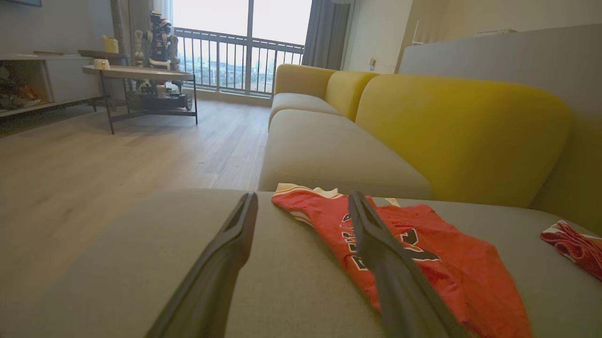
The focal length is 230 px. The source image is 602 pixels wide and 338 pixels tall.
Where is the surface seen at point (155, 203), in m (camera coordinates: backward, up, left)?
(-0.420, -0.044, 0.269)

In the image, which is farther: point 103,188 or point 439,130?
point 103,188

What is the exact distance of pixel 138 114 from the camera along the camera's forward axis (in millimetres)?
1930

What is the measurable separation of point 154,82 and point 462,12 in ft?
9.483

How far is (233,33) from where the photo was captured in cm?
342.7

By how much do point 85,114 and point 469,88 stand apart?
115.22 inches

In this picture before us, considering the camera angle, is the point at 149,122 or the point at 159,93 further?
the point at 159,93

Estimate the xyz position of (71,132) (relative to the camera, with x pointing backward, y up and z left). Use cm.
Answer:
(-163.8, 35.2, 171.6)

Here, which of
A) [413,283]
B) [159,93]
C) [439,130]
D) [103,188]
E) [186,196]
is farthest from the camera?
[159,93]

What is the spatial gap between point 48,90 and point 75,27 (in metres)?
1.021

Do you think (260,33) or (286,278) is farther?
(260,33)

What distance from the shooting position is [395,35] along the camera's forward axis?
183.4 cm

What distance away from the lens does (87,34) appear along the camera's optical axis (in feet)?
7.596

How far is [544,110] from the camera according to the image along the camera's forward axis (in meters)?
0.613

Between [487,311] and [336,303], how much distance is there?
168 millimetres

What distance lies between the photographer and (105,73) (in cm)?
154.1

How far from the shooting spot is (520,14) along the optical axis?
3.557 ft

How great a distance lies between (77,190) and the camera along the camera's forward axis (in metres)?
1.027

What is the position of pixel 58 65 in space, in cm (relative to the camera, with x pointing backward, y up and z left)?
(-170.7, 91.0, 192.9)

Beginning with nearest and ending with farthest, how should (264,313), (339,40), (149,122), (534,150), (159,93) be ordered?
(264,313)
(534,150)
(149,122)
(159,93)
(339,40)

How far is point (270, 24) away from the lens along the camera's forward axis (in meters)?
3.416

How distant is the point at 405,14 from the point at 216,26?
284.0cm

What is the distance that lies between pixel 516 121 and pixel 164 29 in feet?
10.544
